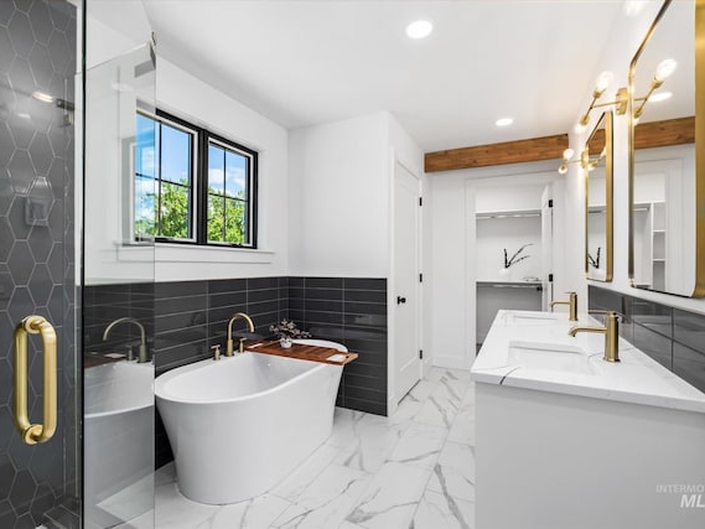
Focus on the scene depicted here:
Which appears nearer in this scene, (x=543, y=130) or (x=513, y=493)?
(x=513, y=493)

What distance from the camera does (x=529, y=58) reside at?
2163 mm

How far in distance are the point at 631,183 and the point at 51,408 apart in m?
2.18

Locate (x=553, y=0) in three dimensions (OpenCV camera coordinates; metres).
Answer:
(0.95, -1.26, 1.68)

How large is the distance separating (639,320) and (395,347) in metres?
1.88

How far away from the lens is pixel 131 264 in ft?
4.00

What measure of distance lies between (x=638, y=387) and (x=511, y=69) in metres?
2.08

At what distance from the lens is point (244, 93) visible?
2.59m

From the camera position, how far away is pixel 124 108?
3.95 feet

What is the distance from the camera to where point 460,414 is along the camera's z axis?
2.89 m

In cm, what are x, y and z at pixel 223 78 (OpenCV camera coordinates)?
(-88, -126, 237)

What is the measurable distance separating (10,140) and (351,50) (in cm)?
171

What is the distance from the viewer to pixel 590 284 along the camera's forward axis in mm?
2410

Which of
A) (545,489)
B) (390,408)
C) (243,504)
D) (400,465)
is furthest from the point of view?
(390,408)

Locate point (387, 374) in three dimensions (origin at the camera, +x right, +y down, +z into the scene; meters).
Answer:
(0.28, 0.90, 2.86)

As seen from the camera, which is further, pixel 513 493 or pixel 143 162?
pixel 143 162

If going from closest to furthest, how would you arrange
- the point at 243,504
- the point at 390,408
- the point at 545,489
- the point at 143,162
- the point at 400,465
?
the point at 545,489
the point at 143,162
the point at 243,504
the point at 400,465
the point at 390,408

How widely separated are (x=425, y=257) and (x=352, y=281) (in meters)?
1.30

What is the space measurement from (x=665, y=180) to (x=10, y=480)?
2.74m

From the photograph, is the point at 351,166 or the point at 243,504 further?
the point at 351,166

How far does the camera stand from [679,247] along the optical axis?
1.11 m

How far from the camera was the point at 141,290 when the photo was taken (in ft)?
4.30

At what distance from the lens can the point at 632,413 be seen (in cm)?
97
